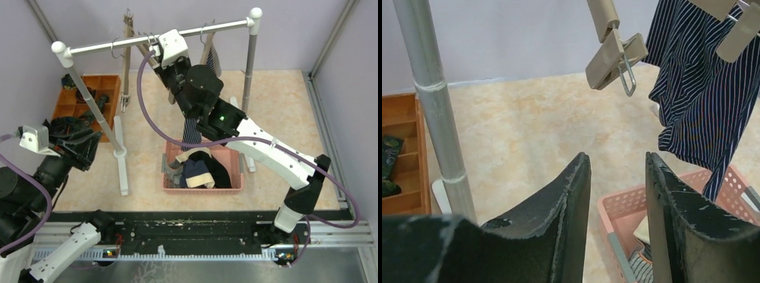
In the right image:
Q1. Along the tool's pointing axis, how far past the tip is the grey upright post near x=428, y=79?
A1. 9.0cm.

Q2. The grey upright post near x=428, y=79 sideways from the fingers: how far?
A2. 13.7cm to the left.

